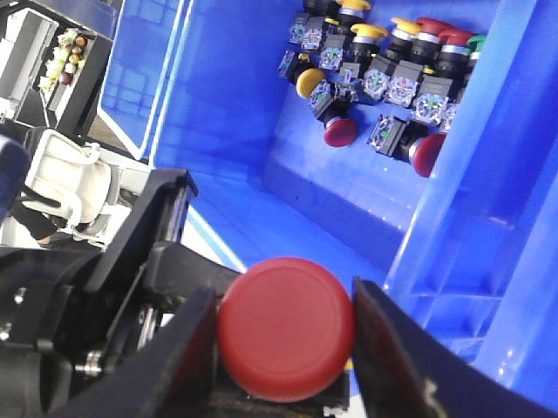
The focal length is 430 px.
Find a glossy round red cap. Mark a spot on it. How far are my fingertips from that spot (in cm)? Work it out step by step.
Where the fingertips would meet: pixel (285, 315), depth ~ 11.7 cm
Glossy round red cap: pixel (286, 326), depth ~ 10.3 cm
Forward = object depth - fingertip depth = 10.3 - 11.7 = -1.4 cm
Right of the fingertips ~ 0.0 cm
Down from the fingertips ~ -0.1 cm
Distance = sqrt(forward**2 + right**2 + down**2) = sqrt((-1.4)**2 + 0.0**2 + (-0.1)**2) = 1.4 cm
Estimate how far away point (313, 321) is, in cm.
10.3
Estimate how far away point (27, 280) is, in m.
0.144
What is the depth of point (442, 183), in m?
0.181
